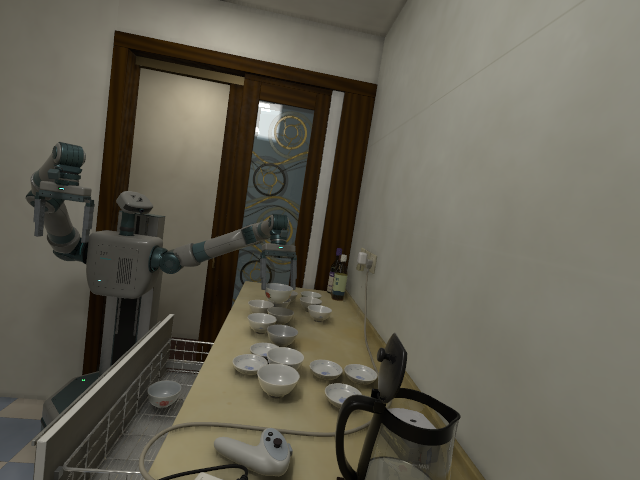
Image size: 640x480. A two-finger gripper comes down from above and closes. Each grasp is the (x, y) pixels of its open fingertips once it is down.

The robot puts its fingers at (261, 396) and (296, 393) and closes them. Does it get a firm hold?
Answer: Yes

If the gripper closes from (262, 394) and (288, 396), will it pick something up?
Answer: No

